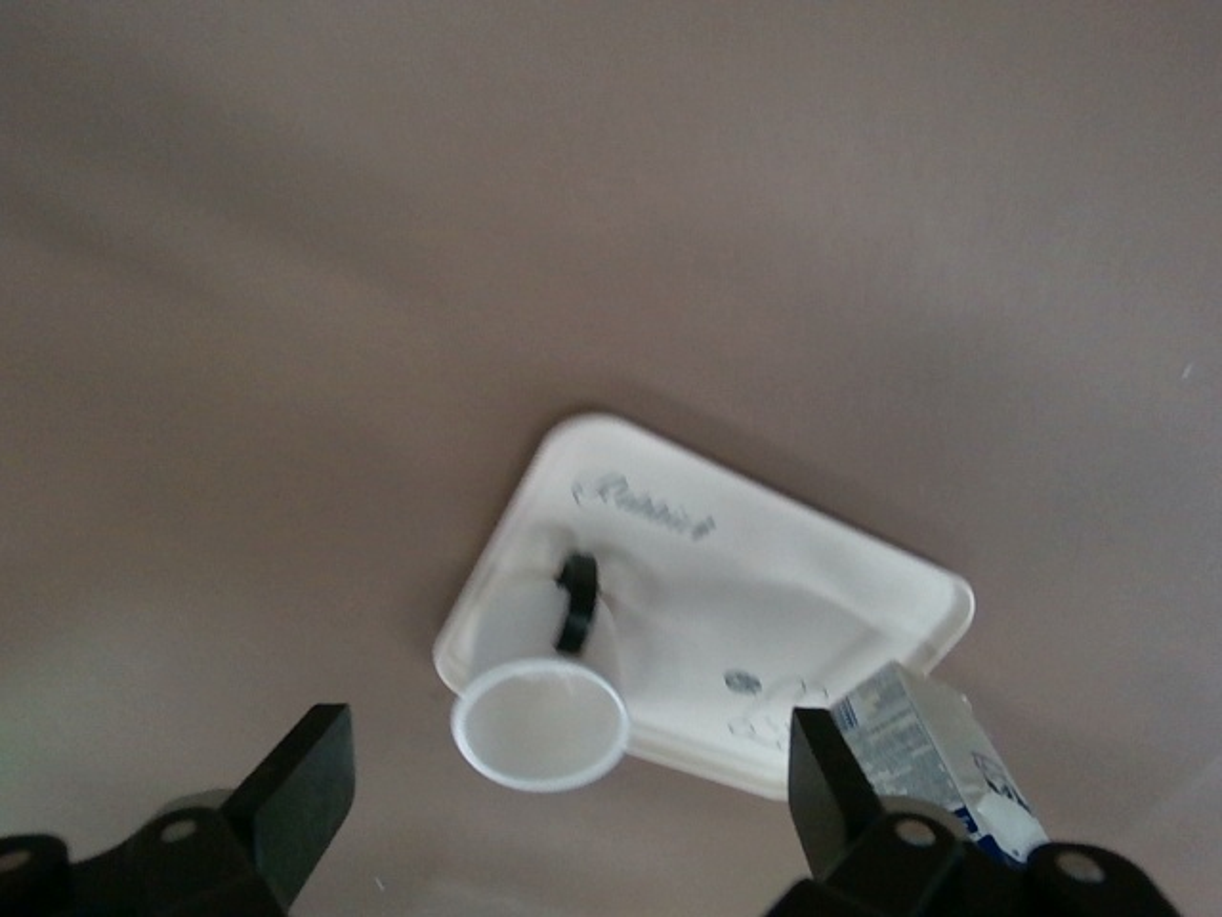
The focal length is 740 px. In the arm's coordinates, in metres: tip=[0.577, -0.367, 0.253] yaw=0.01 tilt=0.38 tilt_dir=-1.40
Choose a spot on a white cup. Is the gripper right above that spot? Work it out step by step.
White cup: pixel (541, 715)
Spot straight below the gripper: (563, 364)
Gap right in the picture ≈ -0.024 m
Gap up in the picture ≈ -0.200 m
Picture right, in the arm's axes = (cos(yaw), sin(yaw)) = (cos(0.01), sin(0.01)) = (1.000, 0.010)
Picture up, in the arm's axes = (-sin(yaw), cos(yaw)) = (-0.010, 1.000)
Move = gap right × picture right + gap up × picture up = -0.024 × (1.000, 0.010) + (-0.200) × (-0.010, 1.000) = (-0.022, -0.200) m
Goal = tip + move = (0.577, -0.367) + (-0.022, -0.200) = (0.555, -0.567) m
Length of the move = √((-0.022)² + (-0.200)²) = 0.201 m
Lined up (within 0.02 m)? 0.201 ≥ 0.02, so no
